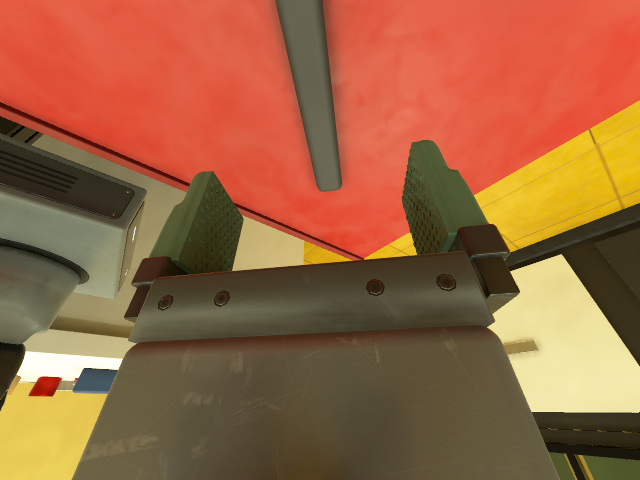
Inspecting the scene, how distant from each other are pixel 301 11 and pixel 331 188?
152mm

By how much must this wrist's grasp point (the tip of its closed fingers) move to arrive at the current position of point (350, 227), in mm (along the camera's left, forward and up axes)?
(-49, 231, -10)

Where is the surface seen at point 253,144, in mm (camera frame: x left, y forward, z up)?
(68, 245, 98)

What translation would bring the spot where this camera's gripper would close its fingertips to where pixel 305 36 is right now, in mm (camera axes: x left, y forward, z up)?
(7, 34, 110)

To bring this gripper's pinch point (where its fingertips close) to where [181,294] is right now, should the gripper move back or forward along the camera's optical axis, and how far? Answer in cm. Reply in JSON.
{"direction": "back", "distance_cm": 5.7}

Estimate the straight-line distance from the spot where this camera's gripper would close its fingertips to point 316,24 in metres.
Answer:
0.117

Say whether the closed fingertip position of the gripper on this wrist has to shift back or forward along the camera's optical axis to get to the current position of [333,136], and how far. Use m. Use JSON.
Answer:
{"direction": "forward", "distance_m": 0.096}

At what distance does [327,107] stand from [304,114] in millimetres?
21

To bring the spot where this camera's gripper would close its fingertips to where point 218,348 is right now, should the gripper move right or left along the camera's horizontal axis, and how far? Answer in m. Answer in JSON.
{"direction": "left", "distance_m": 0.022}

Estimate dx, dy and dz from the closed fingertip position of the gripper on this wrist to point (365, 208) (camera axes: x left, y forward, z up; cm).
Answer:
(-6.5, 19.7, 1.4)

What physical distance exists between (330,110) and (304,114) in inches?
0.89

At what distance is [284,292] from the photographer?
6.6 cm

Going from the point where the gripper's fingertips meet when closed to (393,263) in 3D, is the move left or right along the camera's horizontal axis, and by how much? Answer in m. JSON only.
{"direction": "right", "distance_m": 0.024}

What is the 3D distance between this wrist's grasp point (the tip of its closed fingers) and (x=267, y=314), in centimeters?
8.2

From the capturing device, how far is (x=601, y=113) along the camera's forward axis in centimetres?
22.2

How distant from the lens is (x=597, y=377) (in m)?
1.319

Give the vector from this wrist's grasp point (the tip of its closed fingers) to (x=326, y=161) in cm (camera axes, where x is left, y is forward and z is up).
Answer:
(-1.0, 11.7, 5.2)

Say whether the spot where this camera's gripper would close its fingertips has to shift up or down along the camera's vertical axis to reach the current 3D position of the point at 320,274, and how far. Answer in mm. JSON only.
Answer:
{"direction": "down", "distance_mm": 39}

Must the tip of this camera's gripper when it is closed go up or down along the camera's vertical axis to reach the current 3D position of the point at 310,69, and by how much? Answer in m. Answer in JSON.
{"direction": "up", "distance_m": 0.099}

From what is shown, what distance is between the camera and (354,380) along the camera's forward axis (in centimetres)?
5.1
